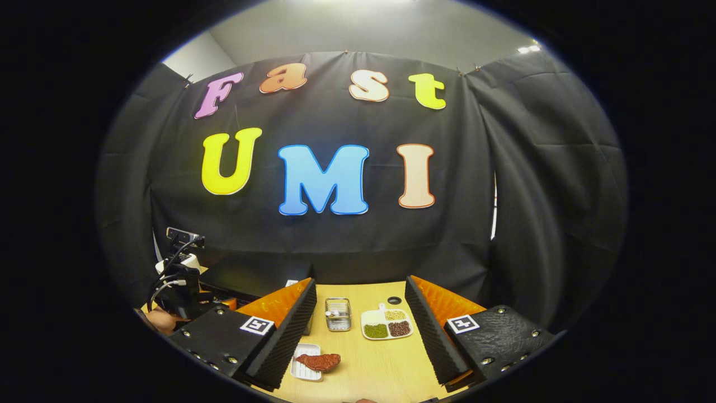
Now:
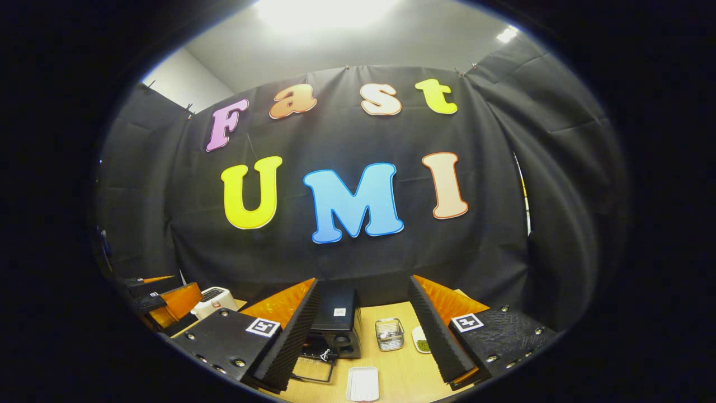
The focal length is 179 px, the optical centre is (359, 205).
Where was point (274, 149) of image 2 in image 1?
[257, 121]
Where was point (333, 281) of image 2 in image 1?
[293, 254]
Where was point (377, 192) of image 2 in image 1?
[347, 172]
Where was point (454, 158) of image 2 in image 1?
[430, 151]
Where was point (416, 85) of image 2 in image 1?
[410, 77]
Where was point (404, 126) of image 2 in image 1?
[386, 114]
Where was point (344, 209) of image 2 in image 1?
[313, 185]
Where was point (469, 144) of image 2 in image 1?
[449, 141]
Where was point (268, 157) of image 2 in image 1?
[249, 127]
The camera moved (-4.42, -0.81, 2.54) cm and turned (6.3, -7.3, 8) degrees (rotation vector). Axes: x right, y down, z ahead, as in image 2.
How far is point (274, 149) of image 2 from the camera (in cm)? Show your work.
Same point in image 1: (257, 121)
Lens distortion: too large to triangulate
Depth ≈ 66.1 cm
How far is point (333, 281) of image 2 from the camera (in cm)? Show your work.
Same point in image 1: (293, 254)
Lens distortion: too large to triangulate
Depth ≈ 64.1 cm
